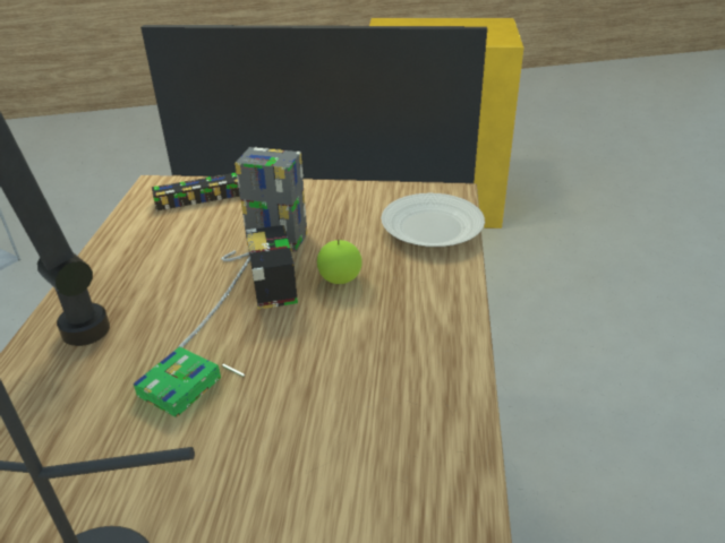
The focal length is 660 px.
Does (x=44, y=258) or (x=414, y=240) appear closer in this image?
(x=44, y=258)

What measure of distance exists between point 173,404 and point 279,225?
38.1cm

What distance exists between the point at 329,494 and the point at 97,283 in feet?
1.990

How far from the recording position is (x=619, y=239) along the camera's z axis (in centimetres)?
272.3

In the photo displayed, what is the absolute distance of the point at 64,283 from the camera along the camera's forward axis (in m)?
0.942

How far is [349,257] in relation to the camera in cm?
108.8

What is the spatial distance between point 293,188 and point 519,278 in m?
1.551

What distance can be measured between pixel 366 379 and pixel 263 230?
0.339m

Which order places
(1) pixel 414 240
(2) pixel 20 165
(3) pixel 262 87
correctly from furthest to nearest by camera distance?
(3) pixel 262 87 > (1) pixel 414 240 > (2) pixel 20 165

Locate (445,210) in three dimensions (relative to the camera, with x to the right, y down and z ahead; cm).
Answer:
(16.6, -12.1, 130.7)

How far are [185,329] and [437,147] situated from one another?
809 mm

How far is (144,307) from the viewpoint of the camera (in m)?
1.088

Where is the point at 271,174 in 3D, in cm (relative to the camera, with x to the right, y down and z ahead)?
(-15.7, -16.6, 112.8)

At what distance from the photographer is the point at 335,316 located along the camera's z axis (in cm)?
105.9

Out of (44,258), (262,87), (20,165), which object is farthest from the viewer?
(262,87)

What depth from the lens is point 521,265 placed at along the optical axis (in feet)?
8.484

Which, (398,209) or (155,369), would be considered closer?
(155,369)

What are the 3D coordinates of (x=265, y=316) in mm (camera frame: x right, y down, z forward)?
(-157, 72, 1062)

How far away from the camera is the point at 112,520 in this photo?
0.763 metres

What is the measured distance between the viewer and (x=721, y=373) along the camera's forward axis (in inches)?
81.92

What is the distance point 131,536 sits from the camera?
731 mm

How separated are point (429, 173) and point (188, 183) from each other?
58.9 centimetres

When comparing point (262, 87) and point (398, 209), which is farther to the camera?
point (262, 87)
